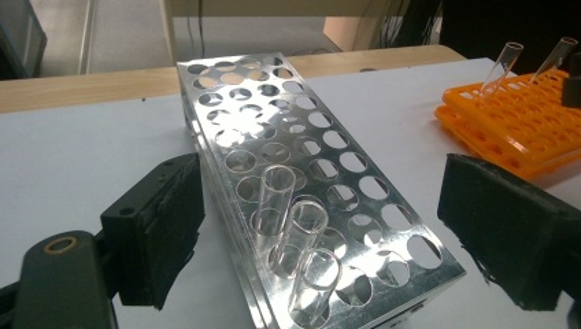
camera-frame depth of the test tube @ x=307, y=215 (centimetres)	11.9
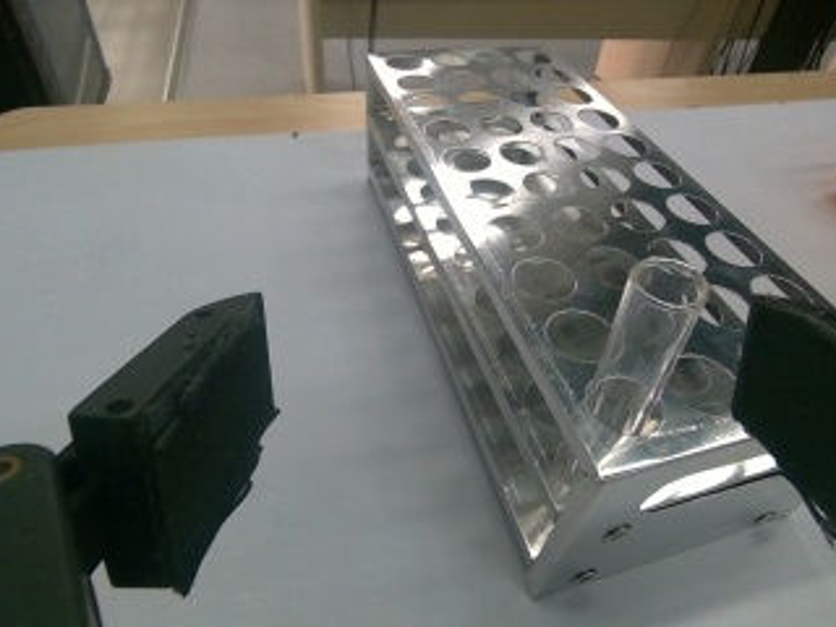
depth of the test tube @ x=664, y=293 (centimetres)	12.0
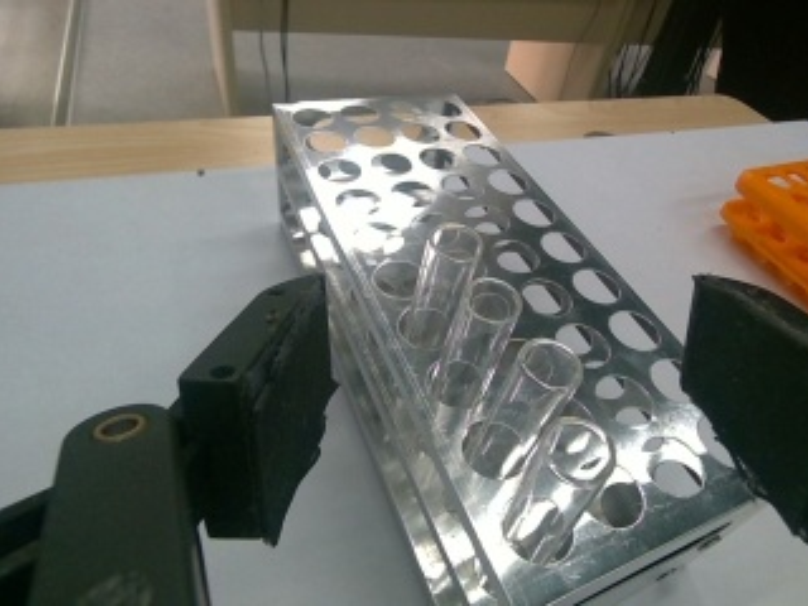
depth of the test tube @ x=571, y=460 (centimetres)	15.2
